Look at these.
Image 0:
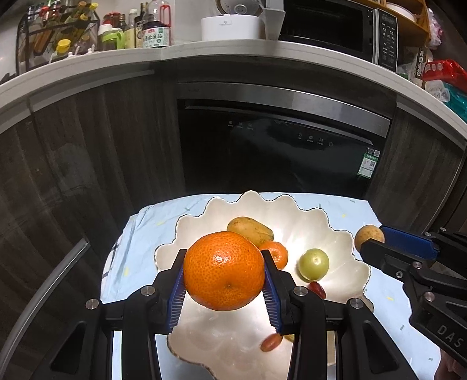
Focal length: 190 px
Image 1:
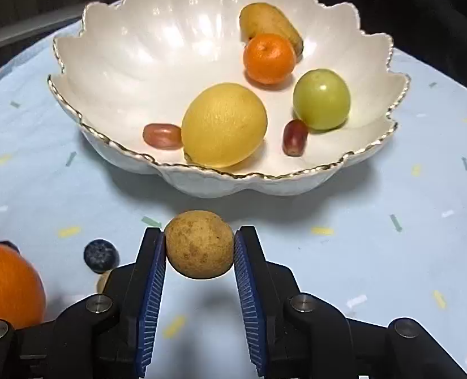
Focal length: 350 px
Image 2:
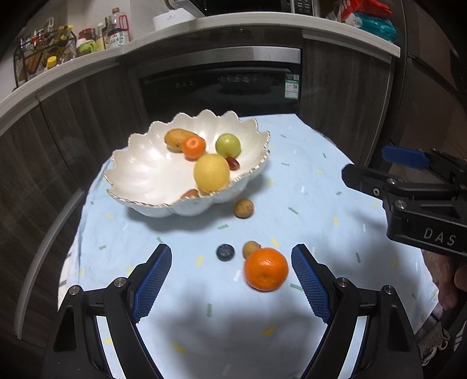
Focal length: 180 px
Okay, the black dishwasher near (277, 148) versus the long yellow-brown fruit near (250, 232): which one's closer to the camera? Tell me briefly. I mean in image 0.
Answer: The nearer one is the long yellow-brown fruit.
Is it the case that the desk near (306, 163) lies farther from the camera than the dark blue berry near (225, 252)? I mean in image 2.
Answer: Yep
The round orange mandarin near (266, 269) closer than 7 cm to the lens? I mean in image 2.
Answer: Nope
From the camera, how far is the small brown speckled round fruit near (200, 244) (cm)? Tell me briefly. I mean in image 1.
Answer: The camera is 11.7 cm from the small brown speckled round fruit near (200, 244).
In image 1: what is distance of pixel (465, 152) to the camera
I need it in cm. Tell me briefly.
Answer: Pixel (465, 152) sits about 28.0 cm away.
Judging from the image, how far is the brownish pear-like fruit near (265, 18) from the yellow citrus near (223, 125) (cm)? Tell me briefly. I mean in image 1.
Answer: Estimated: 16.2 cm.
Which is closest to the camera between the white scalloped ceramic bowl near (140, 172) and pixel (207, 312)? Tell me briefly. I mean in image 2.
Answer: Pixel (207, 312) is closer.
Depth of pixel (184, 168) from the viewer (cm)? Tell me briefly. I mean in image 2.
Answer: Pixel (184, 168) sits about 32.3 cm away.
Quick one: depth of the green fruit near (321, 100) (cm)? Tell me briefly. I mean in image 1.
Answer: I'd say 25.1 cm.
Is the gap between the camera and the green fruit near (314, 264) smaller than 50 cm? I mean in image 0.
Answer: Yep
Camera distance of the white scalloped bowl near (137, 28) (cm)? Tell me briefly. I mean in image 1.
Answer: Maybe 31.2 cm.
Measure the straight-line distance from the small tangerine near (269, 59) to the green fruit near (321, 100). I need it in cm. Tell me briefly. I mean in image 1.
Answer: Just about 6.4 cm.
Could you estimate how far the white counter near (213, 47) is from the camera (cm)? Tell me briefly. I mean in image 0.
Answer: I'd say 37.2 cm.
